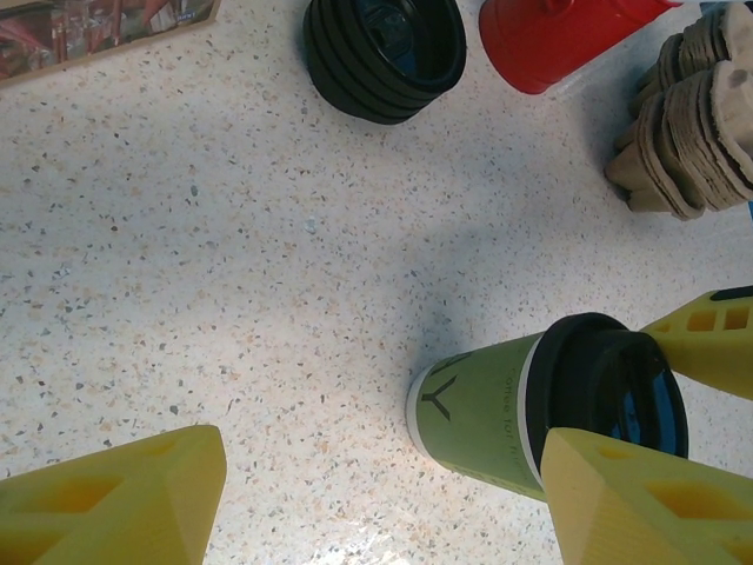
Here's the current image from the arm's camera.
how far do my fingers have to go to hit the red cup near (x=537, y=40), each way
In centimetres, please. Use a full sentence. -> To touch the red cup near (x=537, y=40), the robot must shift its gripper 11.4 cm to the right, 7.9 cm up and 32.2 cm forward.
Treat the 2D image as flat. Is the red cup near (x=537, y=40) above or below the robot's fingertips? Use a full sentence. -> In the 2D image, the red cup near (x=537, y=40) is above the robot's fingertips.
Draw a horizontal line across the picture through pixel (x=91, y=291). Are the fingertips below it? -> Yes.
